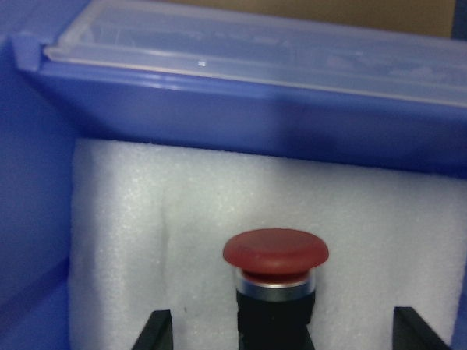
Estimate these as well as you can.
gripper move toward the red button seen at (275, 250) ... 0.004 m left, 0.038 m up, 0.025 m back
